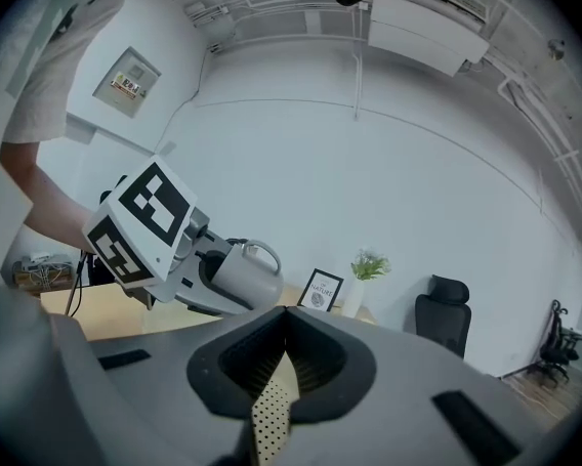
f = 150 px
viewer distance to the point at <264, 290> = 20.1 cm
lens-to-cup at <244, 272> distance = 19.7 cm
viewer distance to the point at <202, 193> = 116.4 cm
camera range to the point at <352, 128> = 96.6 cm
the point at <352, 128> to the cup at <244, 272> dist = 122.8 cm
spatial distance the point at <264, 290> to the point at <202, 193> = 126.4 cm
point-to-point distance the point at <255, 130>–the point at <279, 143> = 26.2 cm
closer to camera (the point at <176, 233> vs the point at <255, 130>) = the point at <176, 233>
